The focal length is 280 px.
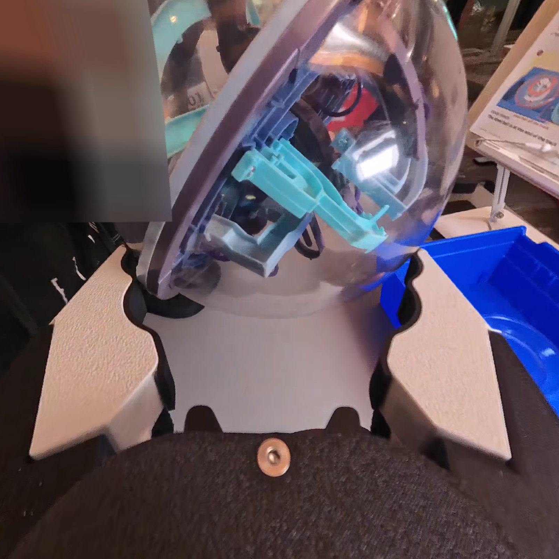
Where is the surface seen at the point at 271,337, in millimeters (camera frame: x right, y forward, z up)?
(-13, 418, -83)

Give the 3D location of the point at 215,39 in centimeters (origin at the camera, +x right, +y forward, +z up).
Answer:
(-1.8, 7.2, 6.6)

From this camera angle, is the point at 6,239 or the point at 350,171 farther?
the point at 6,239

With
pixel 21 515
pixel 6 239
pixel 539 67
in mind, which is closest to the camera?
pixel 21 515

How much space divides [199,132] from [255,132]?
0.046 ft

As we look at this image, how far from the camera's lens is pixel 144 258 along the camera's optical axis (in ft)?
0.286

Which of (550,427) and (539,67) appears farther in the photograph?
(539,67)

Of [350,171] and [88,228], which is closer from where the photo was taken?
[350,171]

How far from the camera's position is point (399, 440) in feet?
0.240

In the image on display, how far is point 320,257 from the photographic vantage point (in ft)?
0.314

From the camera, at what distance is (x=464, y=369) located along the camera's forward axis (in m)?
0.072

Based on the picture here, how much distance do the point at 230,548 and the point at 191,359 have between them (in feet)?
1.267

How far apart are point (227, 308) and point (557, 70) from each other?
1.797 ft

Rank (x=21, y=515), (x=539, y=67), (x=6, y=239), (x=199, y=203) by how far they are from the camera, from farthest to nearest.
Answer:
(x=539, y=67) → (x=6, y=239) → (x=199, y=203) → (x=21, y=515)

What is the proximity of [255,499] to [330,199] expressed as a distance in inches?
2.77

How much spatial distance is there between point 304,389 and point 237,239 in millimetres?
323

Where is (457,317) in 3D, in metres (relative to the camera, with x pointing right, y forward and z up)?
(0.054, 0.086, -0.011)

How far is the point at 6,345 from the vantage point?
0.307m

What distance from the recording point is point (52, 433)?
58mm

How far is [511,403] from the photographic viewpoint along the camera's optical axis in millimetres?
65

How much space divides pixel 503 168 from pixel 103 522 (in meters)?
0.615

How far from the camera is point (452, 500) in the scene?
0.047m

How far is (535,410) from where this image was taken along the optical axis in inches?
2.51
